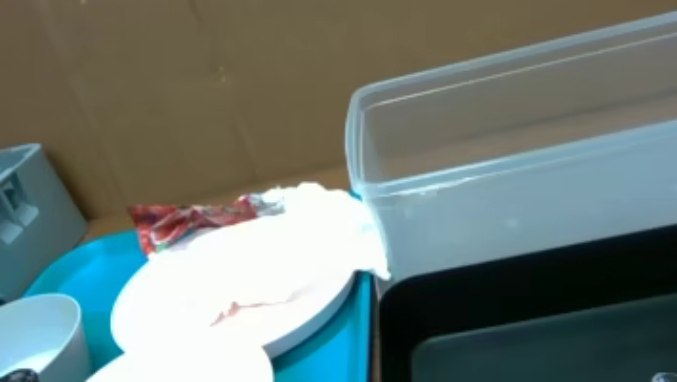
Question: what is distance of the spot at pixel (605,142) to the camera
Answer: 333 mm

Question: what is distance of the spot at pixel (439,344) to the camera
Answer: 367 mm

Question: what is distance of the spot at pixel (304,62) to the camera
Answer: 597 mm

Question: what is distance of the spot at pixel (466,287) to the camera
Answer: 363 mm

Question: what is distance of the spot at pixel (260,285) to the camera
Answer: 473 mm

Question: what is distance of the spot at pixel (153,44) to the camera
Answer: 596 mm

